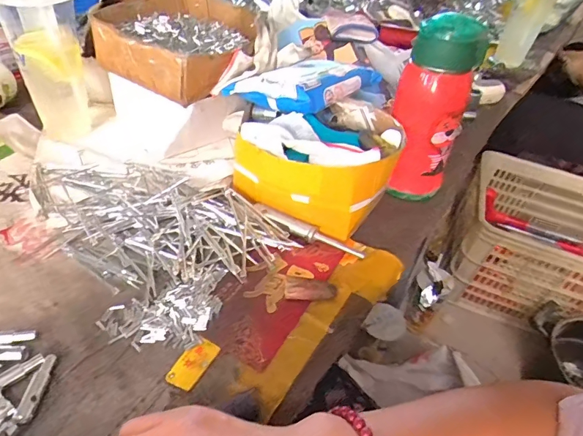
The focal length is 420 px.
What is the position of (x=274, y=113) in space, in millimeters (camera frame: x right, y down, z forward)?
(-20, -122, 492)

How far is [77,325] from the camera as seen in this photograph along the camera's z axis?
37.1cm

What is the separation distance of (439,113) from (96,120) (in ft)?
1.559

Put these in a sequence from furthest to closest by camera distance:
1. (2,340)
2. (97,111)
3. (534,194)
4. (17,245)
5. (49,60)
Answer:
(534,194)
(97,111)
(49,60)
(17,245)
(2,340)

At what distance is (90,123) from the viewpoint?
1.966ft

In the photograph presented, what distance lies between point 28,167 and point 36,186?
0.044 meters

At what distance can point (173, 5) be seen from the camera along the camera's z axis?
1.974 ft

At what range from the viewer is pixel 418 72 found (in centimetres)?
46.2

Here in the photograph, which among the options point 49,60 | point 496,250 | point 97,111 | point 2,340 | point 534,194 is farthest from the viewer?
point 534,194

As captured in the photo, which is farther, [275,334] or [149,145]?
[149,145]

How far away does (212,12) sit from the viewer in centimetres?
60.4

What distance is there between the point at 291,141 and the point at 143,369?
24.8 cm

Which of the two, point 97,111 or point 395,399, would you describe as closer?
point 97,111

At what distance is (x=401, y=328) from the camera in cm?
89.8

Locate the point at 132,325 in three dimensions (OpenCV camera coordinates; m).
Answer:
(-0.140, 0.095, 0.372)

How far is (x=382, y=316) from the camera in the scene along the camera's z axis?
34.54 inches

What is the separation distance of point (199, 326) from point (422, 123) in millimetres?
322

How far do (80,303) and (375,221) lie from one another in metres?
0.357

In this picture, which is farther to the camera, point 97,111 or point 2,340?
point 97,111

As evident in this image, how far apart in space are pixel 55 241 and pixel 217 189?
178 millimetres

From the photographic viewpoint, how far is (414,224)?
55.3cm

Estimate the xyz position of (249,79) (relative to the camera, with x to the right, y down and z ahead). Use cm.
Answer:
(-4.7, -15.6, 47.6)

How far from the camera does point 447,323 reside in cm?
107.4
